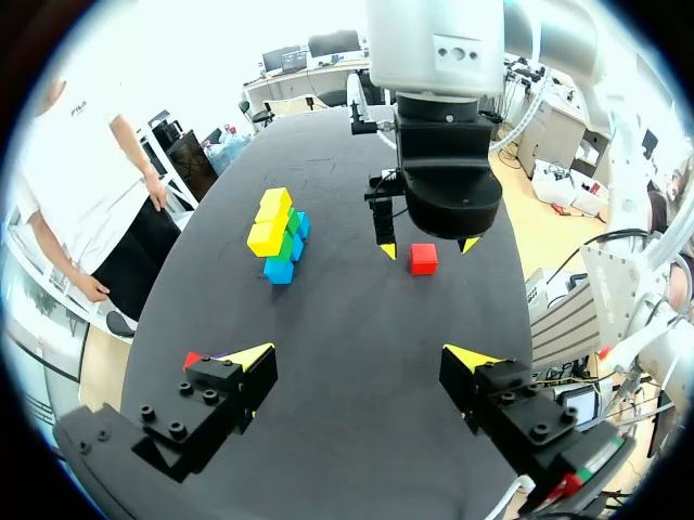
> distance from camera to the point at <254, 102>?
218 centimetres
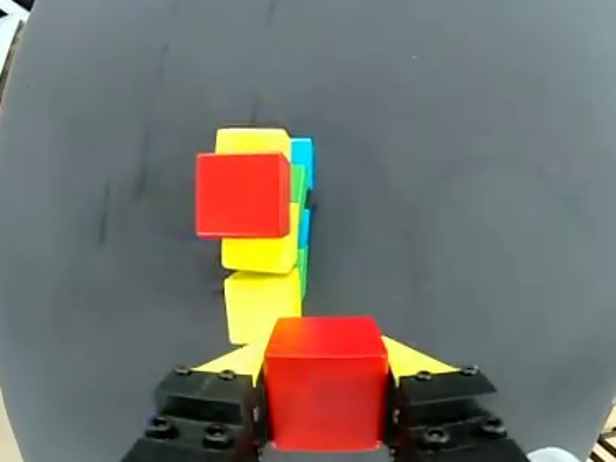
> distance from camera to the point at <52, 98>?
24 centimetres
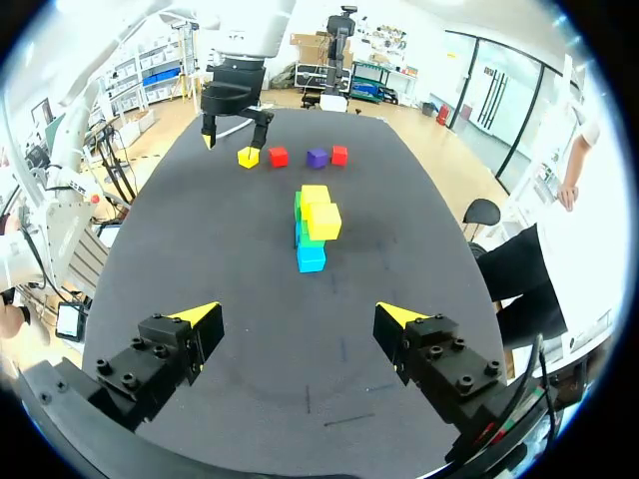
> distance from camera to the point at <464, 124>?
298 centimetres
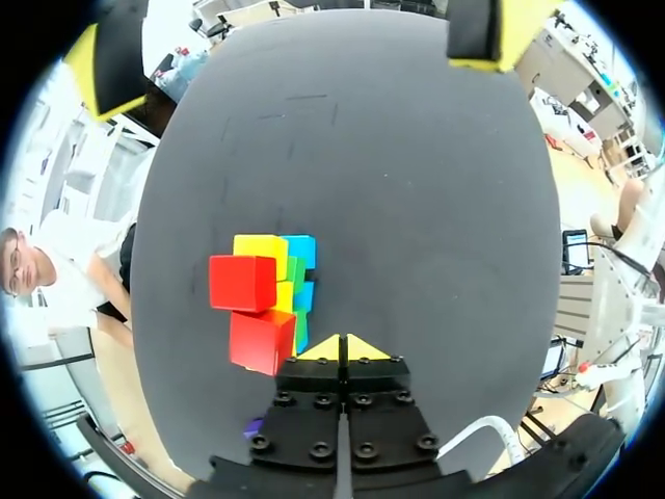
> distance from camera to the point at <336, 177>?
23 centimetres
